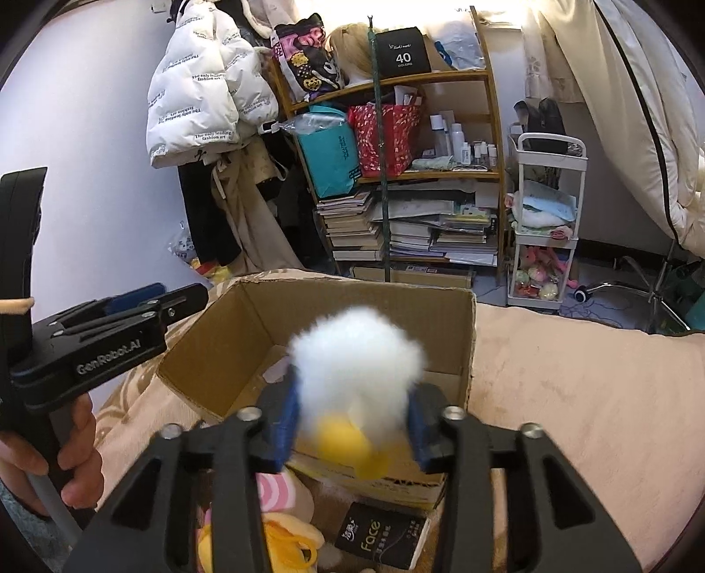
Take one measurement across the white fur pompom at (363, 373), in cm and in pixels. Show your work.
True size ≈ 4.6 cm
Edge pixels: (292, 359), (415, 383)
Apparent size = sqrt((415 - 292)^2 + (383 - 359)^2) = 125 px
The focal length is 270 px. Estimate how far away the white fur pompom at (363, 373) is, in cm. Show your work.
Depth = focal length * true size / apparent size = 270 * 4.6 / 125 = 9.9 cm
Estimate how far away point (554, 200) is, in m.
0.604
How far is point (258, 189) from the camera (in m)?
0.975
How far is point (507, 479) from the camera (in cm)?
5.8
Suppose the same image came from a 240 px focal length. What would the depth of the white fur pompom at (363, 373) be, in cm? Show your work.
Depth = focal length * true size / apparent size = 240 * 4.6 / 125 = 8.8 cm
